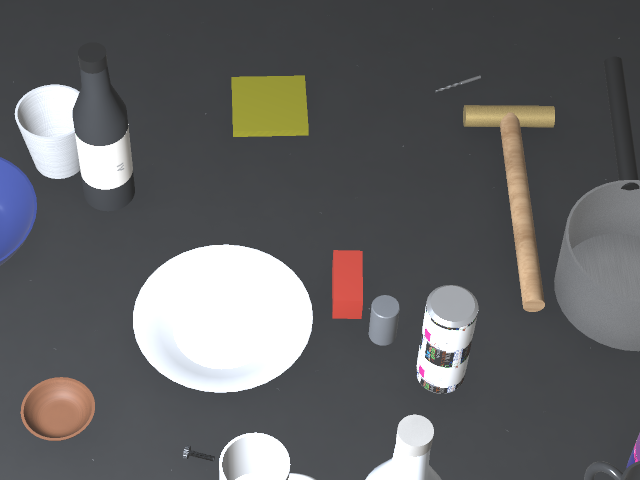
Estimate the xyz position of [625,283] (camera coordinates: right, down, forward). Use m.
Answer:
(0.348, 0.050, 1.669)

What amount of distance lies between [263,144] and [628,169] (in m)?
0.439

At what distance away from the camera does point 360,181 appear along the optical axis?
1.755 meters

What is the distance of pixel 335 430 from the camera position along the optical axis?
5.065 feet

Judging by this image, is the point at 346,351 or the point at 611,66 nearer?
the point at 346,351

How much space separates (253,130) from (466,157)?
262mm

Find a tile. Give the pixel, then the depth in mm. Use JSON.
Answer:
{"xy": [269, 106], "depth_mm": 1811}

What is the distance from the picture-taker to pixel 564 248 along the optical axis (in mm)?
1601

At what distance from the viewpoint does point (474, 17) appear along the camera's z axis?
1.934 m

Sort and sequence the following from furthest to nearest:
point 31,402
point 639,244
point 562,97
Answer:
point 562,97
point 639,244
point 31,402

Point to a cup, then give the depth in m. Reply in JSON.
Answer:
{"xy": [50, 120], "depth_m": 1.749}

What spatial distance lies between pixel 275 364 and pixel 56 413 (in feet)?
0.776

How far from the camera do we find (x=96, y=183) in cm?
167.6

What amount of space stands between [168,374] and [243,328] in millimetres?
109

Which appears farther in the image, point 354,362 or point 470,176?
point 470,176

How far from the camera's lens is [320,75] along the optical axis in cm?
186.0

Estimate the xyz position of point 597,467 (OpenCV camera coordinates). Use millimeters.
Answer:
(271, 222, 1428)

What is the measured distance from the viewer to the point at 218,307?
1.630 m

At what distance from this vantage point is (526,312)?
1.645m
